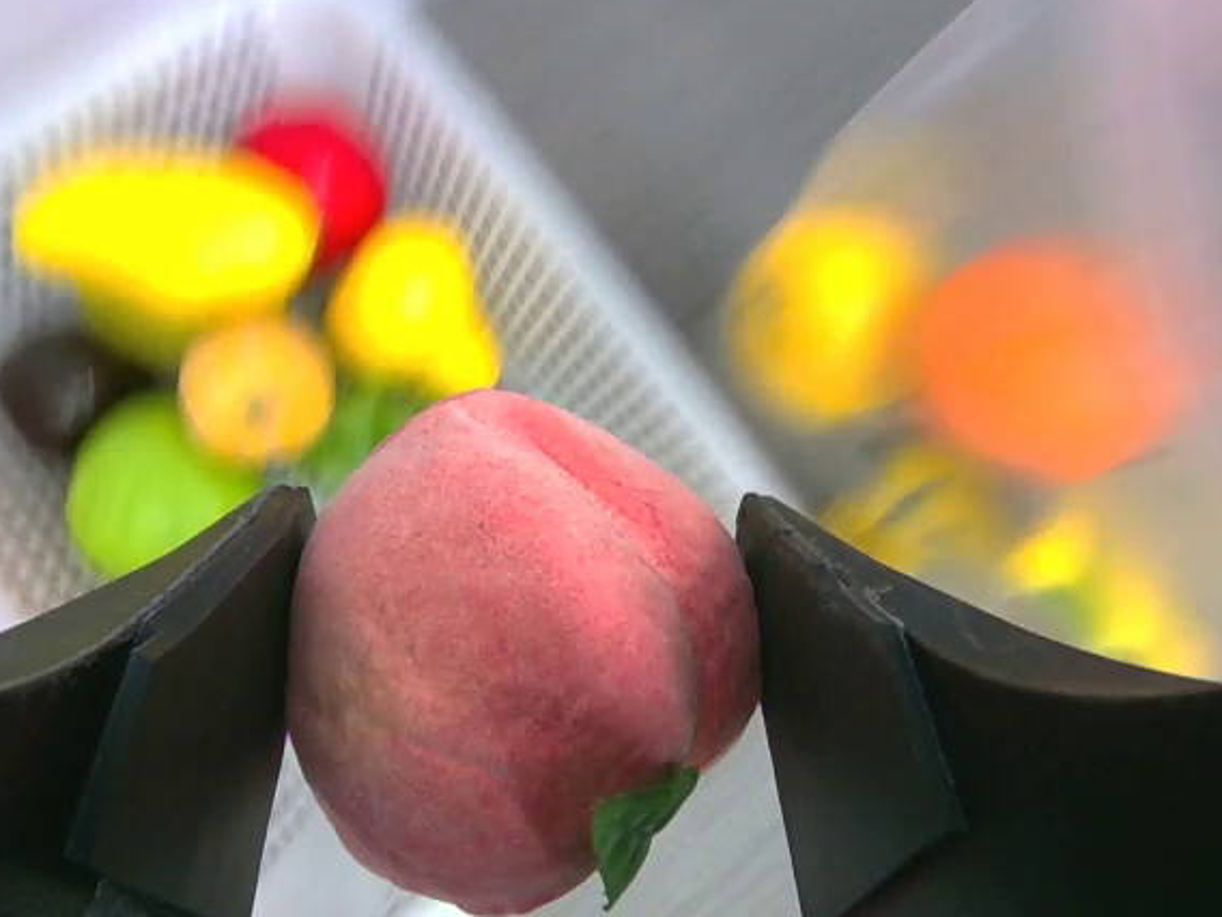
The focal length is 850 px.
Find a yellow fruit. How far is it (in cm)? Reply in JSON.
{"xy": [405, 319], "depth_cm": 37.2}
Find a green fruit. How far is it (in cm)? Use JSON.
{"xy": [147, 491], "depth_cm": 34.1}
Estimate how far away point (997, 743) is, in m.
0.066
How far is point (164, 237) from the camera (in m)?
0.336
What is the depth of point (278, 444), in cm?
34.2
